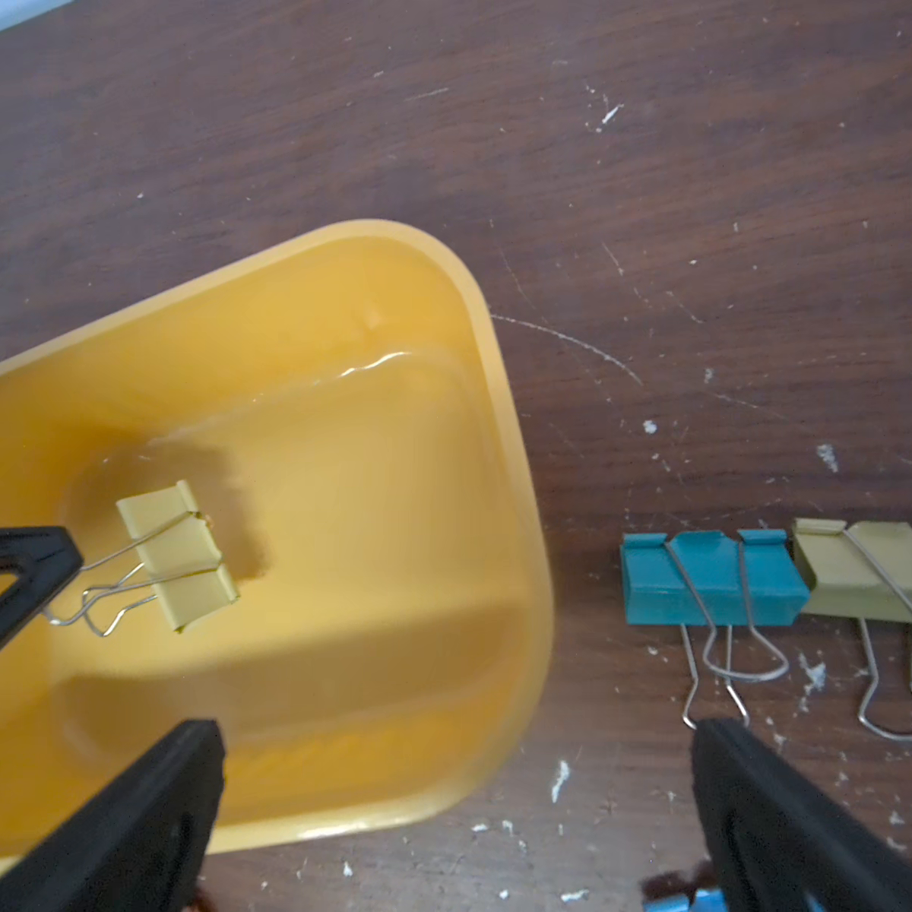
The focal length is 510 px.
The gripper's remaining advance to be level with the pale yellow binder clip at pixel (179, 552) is 11.5 cm.
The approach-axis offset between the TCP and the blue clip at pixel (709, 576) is 7.2 cm.
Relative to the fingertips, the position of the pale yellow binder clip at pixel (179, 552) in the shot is higher.
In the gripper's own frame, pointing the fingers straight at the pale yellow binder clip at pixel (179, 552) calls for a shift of 10.9 cm to the left and 4.3 cm down.
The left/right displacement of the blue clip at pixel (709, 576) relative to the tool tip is 8.9 cm to the right.
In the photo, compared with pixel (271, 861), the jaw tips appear higher.
